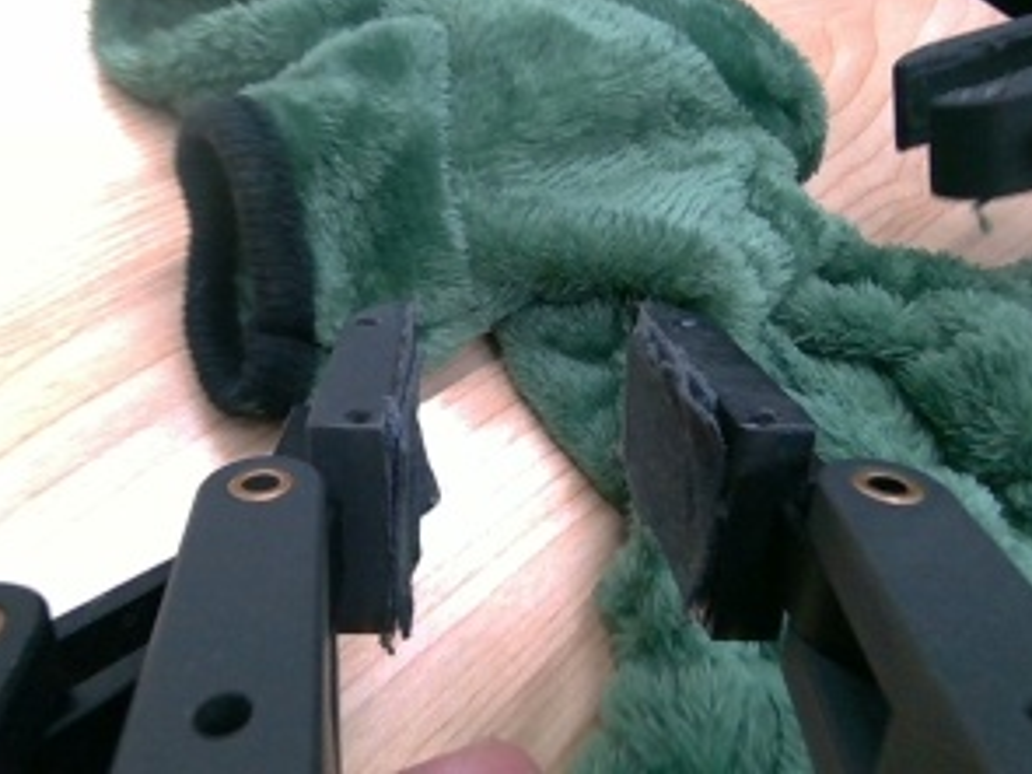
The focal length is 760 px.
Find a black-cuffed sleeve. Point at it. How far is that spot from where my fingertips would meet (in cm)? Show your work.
Where the fingertips would meet: pixel (515, 367), depth ≈ 11.2 cm
Black-cuffed sleeve: pixel (232, 264), depth ≈ 12.8 cm
Ahead = object depth − fingertip depth = 12.8 − 11.2 = 1.6 cm
Right of the fingertips ≈ -4.6 cm
Down from the fingertips ≈ -1.7 cm
Total distance = √(ahead² + right² + down²) = √(1.6² + (-4.6)² + (-1.7)²) = 5.2 cm
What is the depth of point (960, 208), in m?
0.25
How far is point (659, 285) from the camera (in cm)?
14.0
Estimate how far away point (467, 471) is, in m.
0.14
